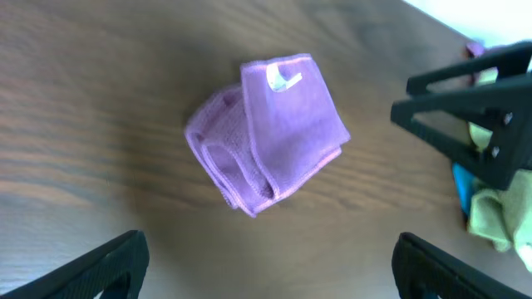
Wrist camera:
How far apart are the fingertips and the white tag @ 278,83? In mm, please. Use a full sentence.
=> The gap from the gripper tips to the white tag @ 278,83 is around 180 mm.
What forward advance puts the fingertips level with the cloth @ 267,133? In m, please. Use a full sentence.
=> The fingertips would come level with the cloth @ 267,133 after a forward move of 0.144 m.
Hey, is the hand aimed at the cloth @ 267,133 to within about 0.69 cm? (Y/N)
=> N
